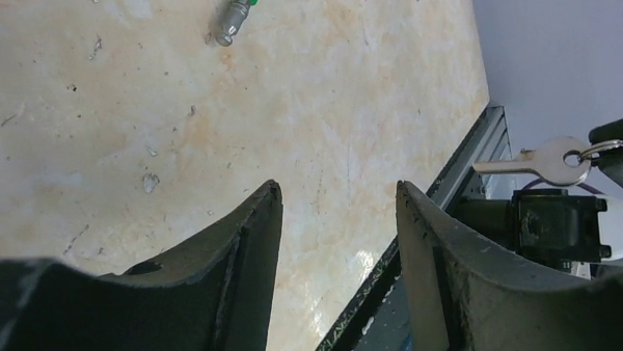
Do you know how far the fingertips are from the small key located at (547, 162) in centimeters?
roughly 6.9 cm
